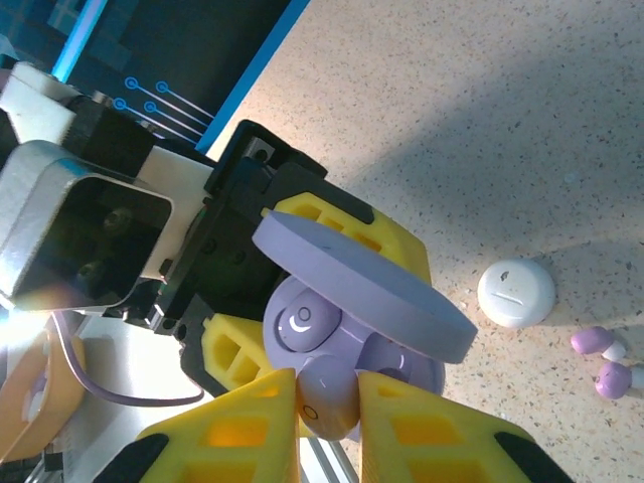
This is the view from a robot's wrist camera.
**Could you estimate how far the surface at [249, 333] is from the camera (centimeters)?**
~13.5 cm

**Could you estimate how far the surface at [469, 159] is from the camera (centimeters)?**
~33.7 cm

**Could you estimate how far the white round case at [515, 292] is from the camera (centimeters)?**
~26.5 cm

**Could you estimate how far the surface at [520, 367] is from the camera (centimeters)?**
~27.0 cm

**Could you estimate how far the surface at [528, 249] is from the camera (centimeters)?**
~28.7 cm

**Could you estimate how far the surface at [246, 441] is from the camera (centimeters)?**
~7.2 cm

